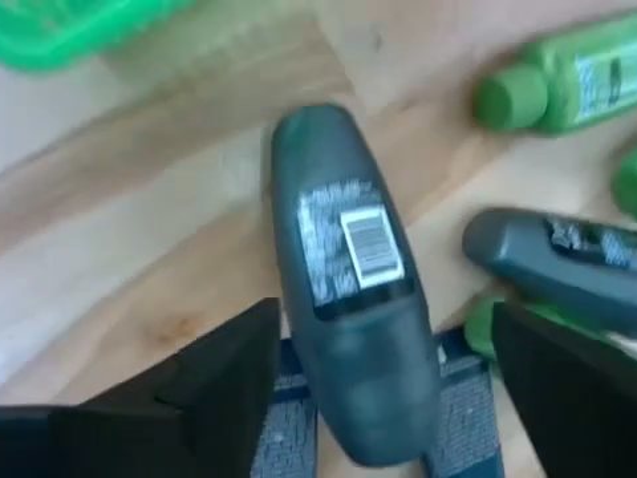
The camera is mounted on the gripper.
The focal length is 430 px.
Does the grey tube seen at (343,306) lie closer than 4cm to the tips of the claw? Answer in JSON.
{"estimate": true}
